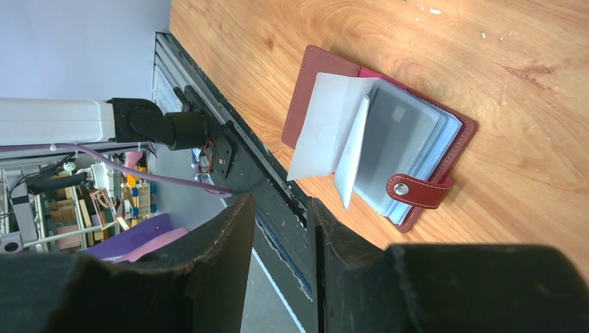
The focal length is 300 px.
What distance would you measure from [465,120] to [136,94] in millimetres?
739

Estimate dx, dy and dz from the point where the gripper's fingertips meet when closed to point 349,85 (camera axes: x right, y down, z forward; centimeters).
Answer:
(5.0, -7.8, 7.6)

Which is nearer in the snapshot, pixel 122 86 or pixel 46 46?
pixel 46 46

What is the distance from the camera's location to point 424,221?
0.233 metres

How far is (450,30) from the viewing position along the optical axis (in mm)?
199

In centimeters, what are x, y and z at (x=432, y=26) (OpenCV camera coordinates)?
(9.9, -9.7, 20.7)

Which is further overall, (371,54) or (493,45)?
(371,54)

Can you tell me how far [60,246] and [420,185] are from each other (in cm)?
494.1

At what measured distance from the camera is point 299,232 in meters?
0.362

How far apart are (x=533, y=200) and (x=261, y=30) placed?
1.050 feet

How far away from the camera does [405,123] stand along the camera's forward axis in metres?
0.222

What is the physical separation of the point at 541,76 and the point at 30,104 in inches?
19.40

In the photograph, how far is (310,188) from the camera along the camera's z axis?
1.097ft

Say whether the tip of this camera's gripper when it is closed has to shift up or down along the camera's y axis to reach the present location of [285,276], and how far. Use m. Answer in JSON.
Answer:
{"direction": "down", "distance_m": 0.129}

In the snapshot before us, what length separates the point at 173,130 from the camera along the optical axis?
0.457 m

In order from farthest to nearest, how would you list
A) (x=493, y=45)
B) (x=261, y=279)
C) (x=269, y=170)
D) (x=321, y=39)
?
(x=261, y=279), (x=269, y=170), (x=321, y=39), (x=493, y=45)

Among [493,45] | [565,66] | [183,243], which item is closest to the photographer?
[183,243]

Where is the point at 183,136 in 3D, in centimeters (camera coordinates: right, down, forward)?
(-17.0, -4.5, 46.9)

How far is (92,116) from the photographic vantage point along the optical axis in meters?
0.390

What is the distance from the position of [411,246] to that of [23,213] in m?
0.954

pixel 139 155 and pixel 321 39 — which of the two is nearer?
pixel 321 39

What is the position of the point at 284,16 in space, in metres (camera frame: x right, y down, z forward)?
(-0.008, -0.163, 0.326)

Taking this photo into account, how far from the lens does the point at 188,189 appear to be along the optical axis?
0.644 m

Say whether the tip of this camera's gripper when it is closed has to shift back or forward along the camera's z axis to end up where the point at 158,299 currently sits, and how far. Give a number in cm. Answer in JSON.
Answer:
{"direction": "back", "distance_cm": 9.9}

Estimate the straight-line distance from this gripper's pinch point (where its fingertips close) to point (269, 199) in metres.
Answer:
0.256

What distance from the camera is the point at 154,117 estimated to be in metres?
0.433

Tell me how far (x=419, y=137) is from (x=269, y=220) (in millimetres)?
248
